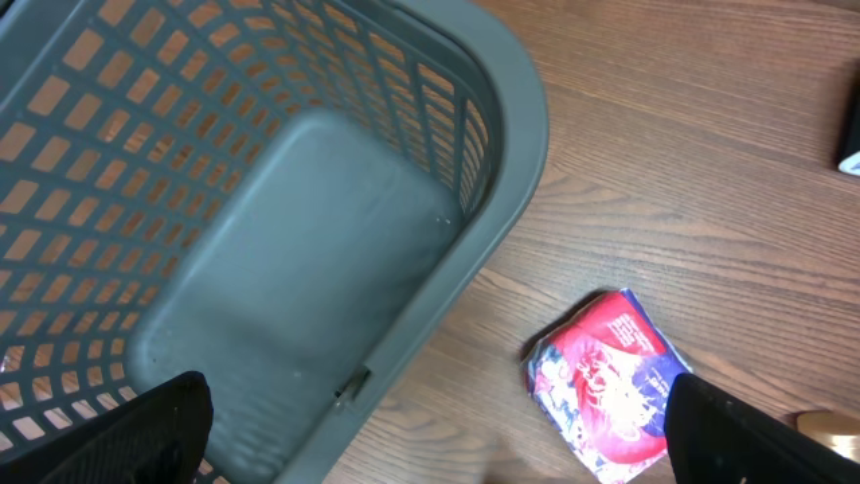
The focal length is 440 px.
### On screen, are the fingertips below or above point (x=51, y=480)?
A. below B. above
B

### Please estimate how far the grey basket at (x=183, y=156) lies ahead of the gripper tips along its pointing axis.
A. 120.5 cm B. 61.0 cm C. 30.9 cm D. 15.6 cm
C

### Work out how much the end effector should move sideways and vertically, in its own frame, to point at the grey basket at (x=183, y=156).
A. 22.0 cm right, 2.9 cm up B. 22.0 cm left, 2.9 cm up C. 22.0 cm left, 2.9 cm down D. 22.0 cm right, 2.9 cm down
C

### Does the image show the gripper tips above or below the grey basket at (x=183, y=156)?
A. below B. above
A

